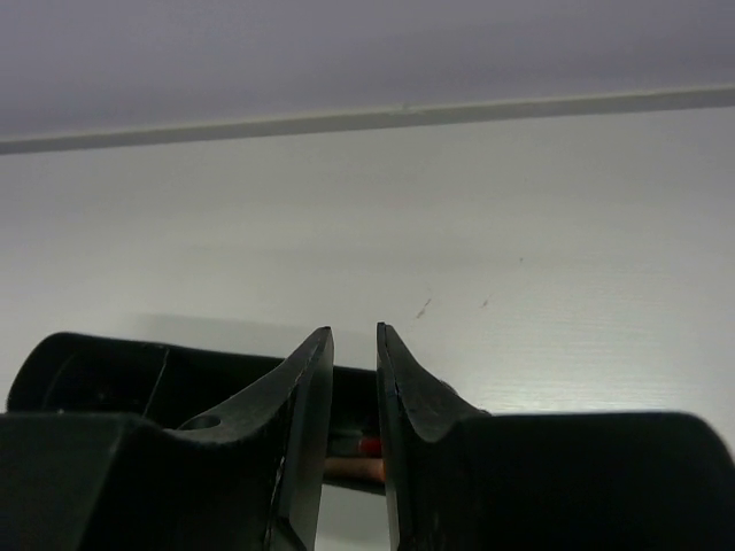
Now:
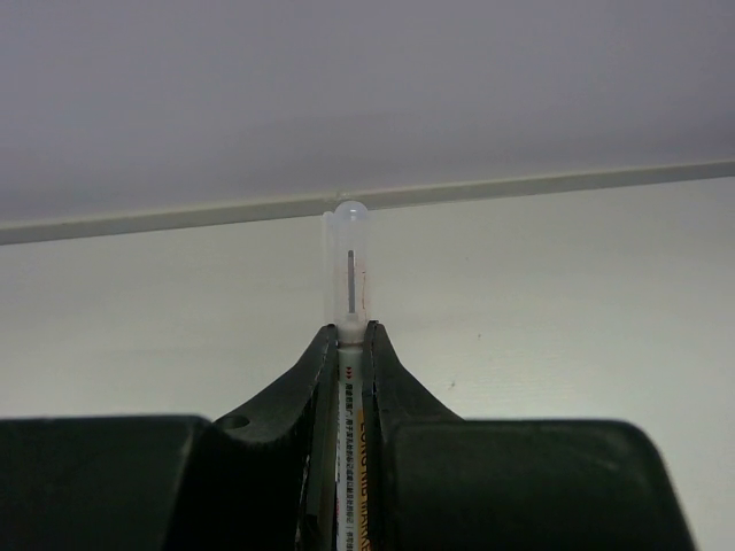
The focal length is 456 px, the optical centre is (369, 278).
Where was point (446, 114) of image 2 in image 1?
[524, 18]
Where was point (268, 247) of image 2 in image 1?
[330, 158]
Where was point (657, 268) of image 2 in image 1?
out of view
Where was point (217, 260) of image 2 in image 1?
[283, 168]
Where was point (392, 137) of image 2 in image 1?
[463, 45]
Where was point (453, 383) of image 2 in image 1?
[485, 303]
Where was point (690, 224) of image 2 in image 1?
out of view
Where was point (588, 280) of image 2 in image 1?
[658, 212]
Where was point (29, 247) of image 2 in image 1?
[130, 149]
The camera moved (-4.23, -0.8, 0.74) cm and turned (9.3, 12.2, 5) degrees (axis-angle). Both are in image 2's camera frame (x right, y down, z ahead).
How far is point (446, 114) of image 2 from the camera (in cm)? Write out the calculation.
Same point in image 1: (524, 18)
Lens distortion: small
Without the rotation = (524, 18) rotated by (-9.3, -12.2, -5) degrees = (397, 110)
Disparity in x = 397 - 446 = -49 px
Pixels from centre = 397 - 369 = 28 px
Depth = (focal length * move right - pixels from centre * move ahead) / disparity = (456 * (-4.23) - 28 * 0.74) / (-49) = (-1928.88 - 20.72) / (-49) = -1949.6 / (-49) = 39.8 cm
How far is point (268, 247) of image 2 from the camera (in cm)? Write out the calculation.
Same point in image 1: (330, 158)
Lens distortion: small
Without the rotation = (330, 158) rotated by (-9.3, -12.2, -5) degrees = (224, 239)
Disparity in x = 224 - 268 = -44 px
Pixels from centre = 224 - 369 = -145 px
Depth = (focal length * move right - pixels from centre * move ahead) / disparity = (456 * (-4.23) - (-145) * 0.74) / (-44) = (-1928.88 - (-107.3)) / (-44) = -1821.58 / (-44) = 41.4 cm
